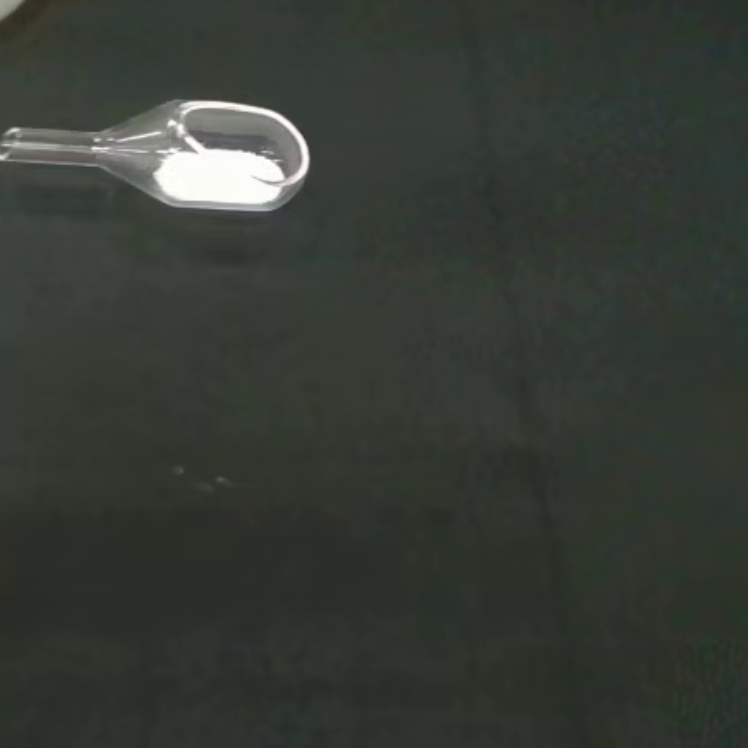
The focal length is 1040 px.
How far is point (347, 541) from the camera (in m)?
0.311
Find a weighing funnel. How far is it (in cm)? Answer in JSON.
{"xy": [199, 155], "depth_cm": 36.5}
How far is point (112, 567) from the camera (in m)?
0.304
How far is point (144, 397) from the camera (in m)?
0.330
